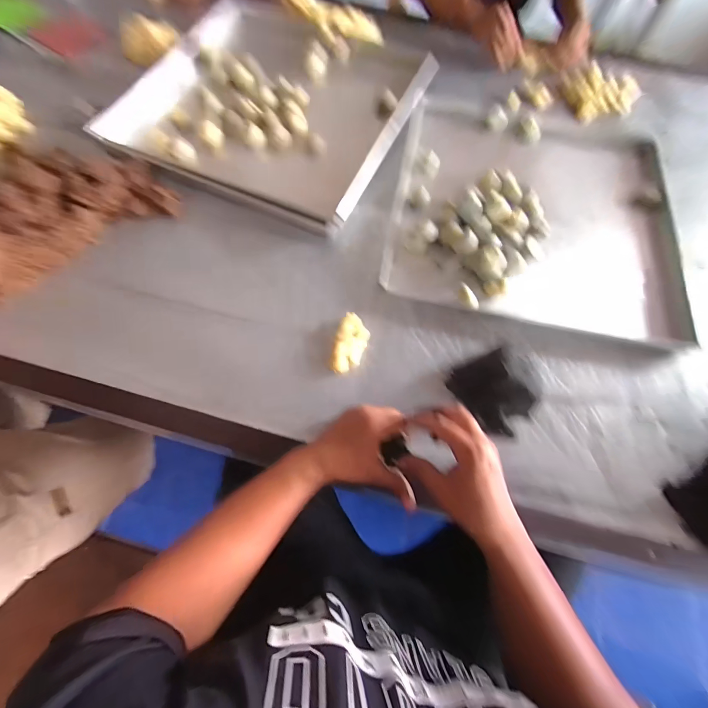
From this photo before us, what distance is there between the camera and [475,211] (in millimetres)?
575

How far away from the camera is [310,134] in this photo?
25.99 inches

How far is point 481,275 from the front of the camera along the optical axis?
58.3cm

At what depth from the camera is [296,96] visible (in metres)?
0.665

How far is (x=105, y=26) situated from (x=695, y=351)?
147.7 centimetres

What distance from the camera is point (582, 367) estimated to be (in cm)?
55.1

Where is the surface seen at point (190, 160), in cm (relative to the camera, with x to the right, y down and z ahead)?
(-31.5, -37.4, 64.4)

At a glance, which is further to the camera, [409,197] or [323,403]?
[409,197]

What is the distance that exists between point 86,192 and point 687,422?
1030 millimetres

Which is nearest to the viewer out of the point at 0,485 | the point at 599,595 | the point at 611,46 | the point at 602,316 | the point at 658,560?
the point at 658,560

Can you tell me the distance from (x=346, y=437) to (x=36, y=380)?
0.435m

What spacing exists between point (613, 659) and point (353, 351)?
1.404 metres

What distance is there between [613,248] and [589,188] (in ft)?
0.525

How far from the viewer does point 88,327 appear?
20.83 inches

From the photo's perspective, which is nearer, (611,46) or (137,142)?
(137,142)

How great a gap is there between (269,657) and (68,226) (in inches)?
26.42

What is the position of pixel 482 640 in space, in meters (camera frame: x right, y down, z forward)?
(0.179, 0.398, 0.485)

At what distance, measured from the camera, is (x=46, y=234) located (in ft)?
1.770

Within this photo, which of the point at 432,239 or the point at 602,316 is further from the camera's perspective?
the point at 602,316

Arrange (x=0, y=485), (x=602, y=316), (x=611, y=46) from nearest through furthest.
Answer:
1. (x=0, y=485)
2. (x=602, y=316)
3. (x=611, y=46)

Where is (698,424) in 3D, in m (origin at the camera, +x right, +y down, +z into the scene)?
(0.518, 0.105, 0.522)

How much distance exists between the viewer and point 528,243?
60.5 cm

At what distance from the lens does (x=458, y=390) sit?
1.705 ft
